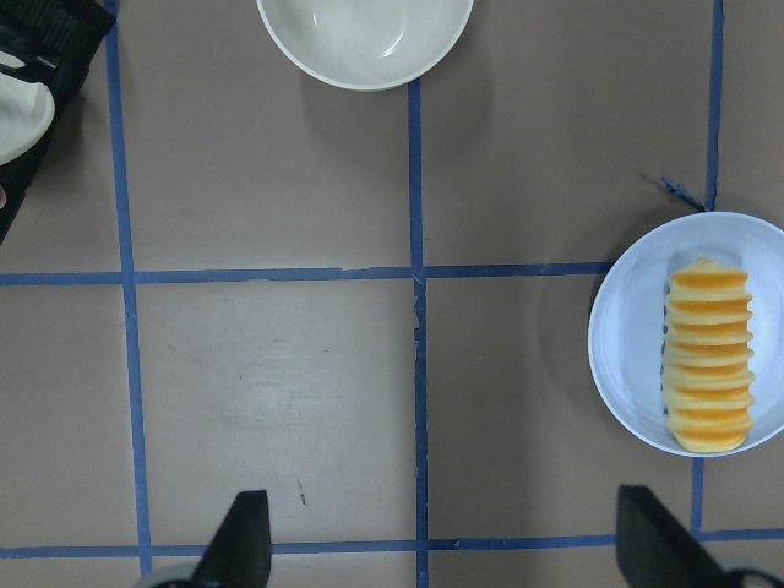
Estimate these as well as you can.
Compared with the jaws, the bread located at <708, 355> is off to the right.
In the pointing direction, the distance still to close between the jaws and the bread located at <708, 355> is 27.7 centimetres.
